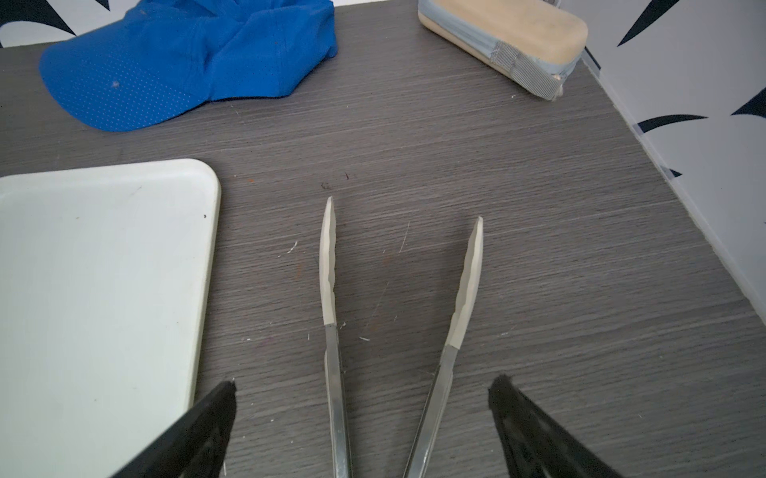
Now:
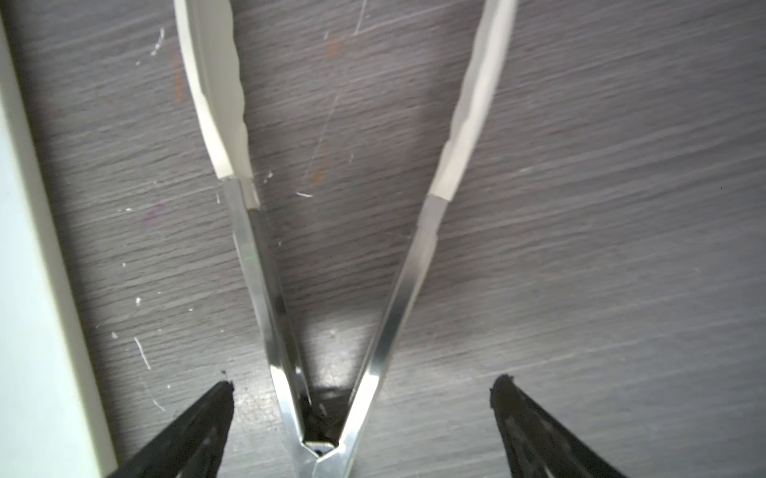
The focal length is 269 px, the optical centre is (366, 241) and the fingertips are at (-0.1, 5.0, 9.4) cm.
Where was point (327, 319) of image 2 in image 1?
[373, 437]
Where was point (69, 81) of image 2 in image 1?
[237, 262]
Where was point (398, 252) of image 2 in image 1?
[426, 385]
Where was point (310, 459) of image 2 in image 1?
out of view
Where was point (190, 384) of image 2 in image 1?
out of view
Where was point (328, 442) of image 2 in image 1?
out of view
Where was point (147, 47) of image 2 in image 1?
[286, 249]
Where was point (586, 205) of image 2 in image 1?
[548, 360]
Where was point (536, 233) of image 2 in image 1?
[519, 378]
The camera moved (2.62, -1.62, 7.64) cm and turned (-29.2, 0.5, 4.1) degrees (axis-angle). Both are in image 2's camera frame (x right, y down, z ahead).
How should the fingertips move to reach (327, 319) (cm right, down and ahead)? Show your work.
Match in image 1: (373, 437)
Lens distortion: small
Corrected for the turn = (373, 437) rotated by (29.2, -0.5, -4.1) degrees = (377, 273)
Disparity in x = 377 − 327 = 50 px
Pixels from centre = 377 − 366 = 11 px
Depth = (focal length × move right − pixels from centre × move ahead) / disparity = (269 × 2.62 − 11 × 7.64) / 50 = (704.78 − 84.04) / 50 = 620.74 / 50 = 12.4 cm
Right of the camera ≈ -1.8 cm
Down from the camera ≈ 3.4 cm
From the fingertips = (right, down, depth) − fingertips = (-1.8, 3.4, 12.4) − (-0.1, 5.0, 9.4) = (-1.7, -1.6, 3.0) cm
Would the fingertips close on that exact spot? no
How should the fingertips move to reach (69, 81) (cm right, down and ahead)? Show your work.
Match in image 1: (237, 262)
Lens distortion: small
Corrected for the turn = (237, 262) rotated by (29.2, -0.5, -4.1) degrees = (219, 128)
Disparity in x = 219 − 69 = 150 px
Pixels from centre = 219 − 366 = -147 px
Depth = (focal length × move right − pixels from centre × move ahead) / disparity = (269 × 2.62 − (-147) × 7.64) / 150 = (704.78 − (-1123.08)) / 150 = 1827.86 / 150 = 12.2 cm
Right of the camera ≈ -13.5 cm
Down from the camera ≈ -6.9 cm
From the fingertips = (right, down, depth) − fingertips = (-13.5, -6.9, 12.2) − (-0.1, 5.0, 9.4) = (-13.4, -11.9, 2.8) cm
Would the fingertips close on that exact spot? no
